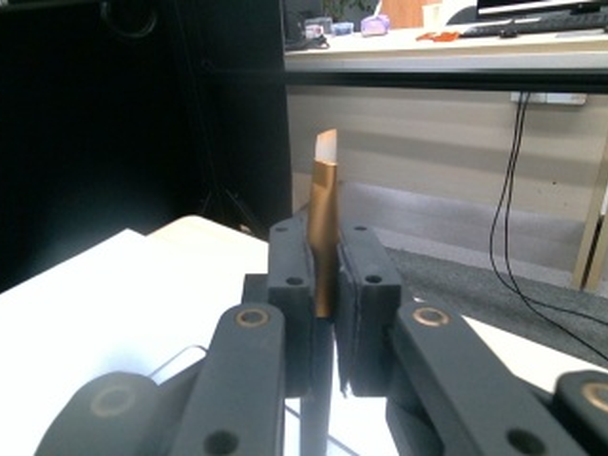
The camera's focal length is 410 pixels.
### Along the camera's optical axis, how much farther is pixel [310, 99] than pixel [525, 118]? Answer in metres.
approx. 0.41 m

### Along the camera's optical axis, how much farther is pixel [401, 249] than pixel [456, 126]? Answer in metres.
approx. 0.36 m

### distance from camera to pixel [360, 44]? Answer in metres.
approx. 1.46 m

